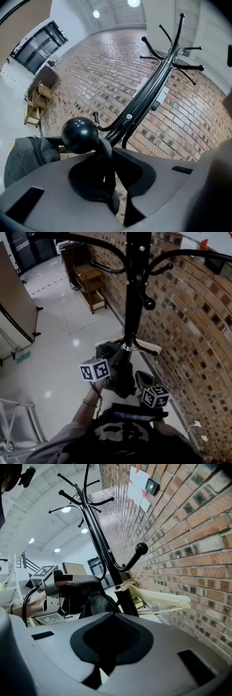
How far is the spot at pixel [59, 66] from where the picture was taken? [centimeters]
160.6 cm

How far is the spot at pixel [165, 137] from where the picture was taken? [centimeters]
44.4 cm

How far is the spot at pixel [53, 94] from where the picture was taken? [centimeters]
95.3 cm

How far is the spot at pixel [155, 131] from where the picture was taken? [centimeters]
47.3 cm

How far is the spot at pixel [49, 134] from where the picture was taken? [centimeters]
70.5 cm

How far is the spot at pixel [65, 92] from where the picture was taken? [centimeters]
90.3 cm

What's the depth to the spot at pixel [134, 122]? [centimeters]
14.7 cm

